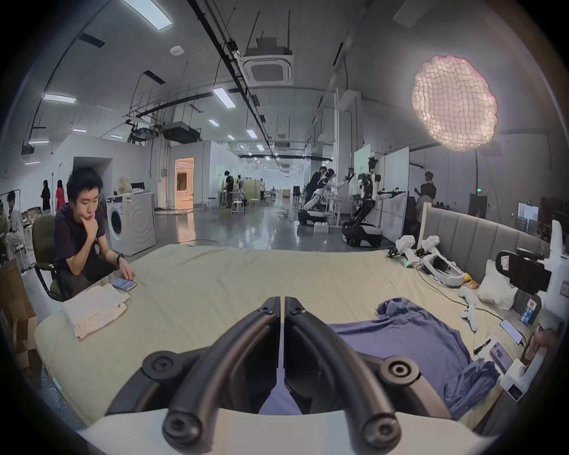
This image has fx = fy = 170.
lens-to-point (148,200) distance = 191 cm
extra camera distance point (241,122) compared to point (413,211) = 342 cm
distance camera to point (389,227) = 291 cm
